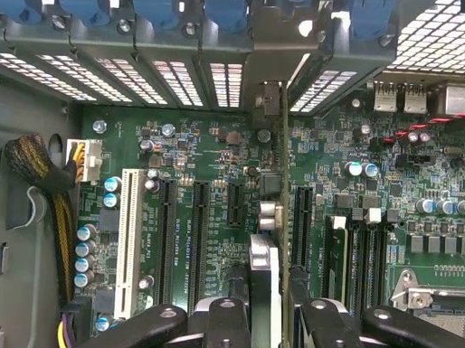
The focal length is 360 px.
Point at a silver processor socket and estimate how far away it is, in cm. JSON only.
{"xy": [448, 304], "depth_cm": 21.5}
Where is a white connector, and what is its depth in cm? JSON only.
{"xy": [126, 244], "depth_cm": 20.2}
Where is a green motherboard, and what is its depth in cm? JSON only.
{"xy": [198, 149], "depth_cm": 21.8}
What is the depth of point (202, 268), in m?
0.212
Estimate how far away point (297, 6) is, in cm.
10.9
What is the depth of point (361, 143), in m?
0.220
